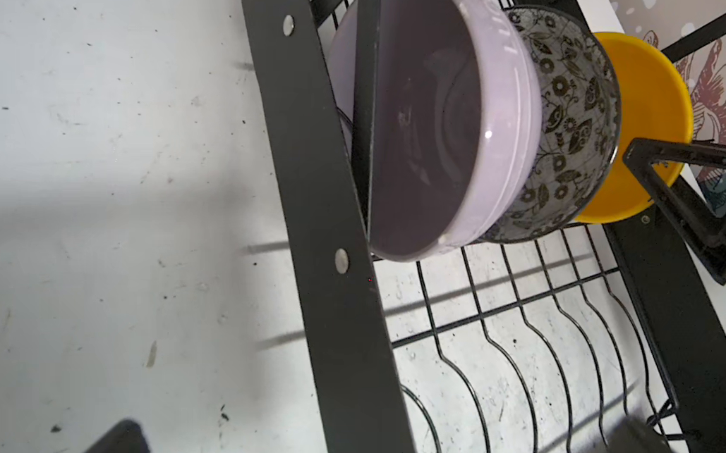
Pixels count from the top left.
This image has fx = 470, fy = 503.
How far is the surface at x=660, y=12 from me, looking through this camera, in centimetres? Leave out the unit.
65.8
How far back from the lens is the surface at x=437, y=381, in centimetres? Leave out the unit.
25.0
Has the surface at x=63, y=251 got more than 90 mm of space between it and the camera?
yes
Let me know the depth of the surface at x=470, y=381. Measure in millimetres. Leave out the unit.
263
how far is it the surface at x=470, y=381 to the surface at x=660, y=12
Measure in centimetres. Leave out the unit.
66.2
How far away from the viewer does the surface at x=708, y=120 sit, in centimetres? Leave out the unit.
63.7
